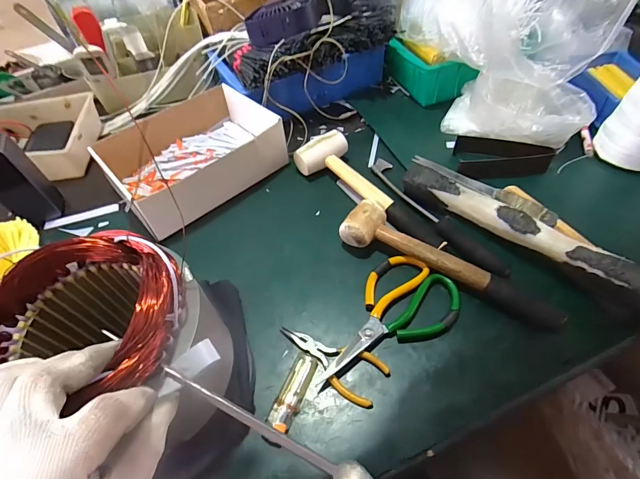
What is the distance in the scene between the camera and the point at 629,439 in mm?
894

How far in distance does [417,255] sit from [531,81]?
1.054 ft

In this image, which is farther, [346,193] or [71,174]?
[71,174]

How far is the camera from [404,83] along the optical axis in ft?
2.281

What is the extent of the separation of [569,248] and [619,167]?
25.1 centimetres

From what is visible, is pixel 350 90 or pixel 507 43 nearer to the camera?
pixel 507 43

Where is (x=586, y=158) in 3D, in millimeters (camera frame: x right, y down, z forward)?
(405, -124, 543)

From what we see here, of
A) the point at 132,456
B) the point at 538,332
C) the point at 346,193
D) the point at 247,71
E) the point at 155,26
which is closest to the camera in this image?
the point at 132,456

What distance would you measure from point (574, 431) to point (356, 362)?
49.6 cm

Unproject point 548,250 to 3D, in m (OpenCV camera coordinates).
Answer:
(0.256, 0.012, 0.400)

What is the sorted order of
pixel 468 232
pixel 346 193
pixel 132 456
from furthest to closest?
pixel 346 193, pixel 468 232, pixel 132 456

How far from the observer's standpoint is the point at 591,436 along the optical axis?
590 millimetres

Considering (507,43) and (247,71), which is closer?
(507,43)

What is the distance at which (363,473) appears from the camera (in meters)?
0.195

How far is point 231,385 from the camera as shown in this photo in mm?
352

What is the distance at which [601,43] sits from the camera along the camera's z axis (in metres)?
0.503

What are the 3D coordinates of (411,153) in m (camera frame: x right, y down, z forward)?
(0.147, -0.138, 0.573)

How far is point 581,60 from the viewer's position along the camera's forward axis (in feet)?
1.714

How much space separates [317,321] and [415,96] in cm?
48.2

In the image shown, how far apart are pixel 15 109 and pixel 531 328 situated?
0.926 meters

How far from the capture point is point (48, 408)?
0.178 metres

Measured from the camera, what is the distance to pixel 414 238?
1.441ft

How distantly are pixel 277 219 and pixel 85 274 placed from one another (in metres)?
0.265
